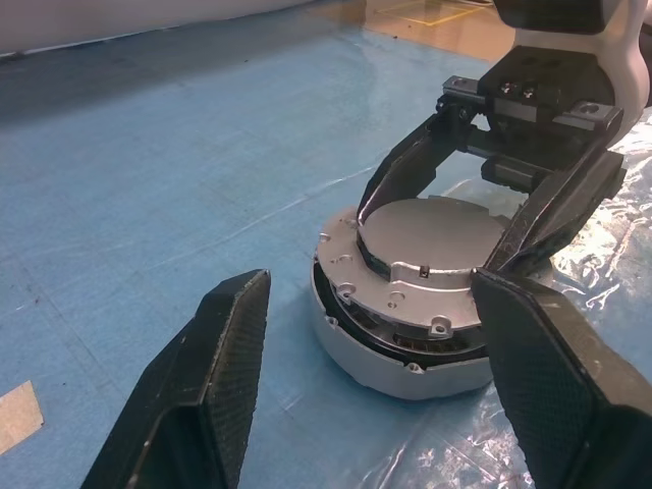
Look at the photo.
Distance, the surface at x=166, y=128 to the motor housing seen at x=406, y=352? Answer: 30.8 cm
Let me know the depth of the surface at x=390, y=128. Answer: 35.8 cm
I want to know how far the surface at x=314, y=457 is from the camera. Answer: 14.5 cm
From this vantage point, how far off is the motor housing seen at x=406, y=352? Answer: 14.3 cm
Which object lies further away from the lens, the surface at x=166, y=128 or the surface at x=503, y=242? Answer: The surface at x=166, y=128
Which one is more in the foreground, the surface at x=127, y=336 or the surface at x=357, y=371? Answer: The surface at x=357, y=371
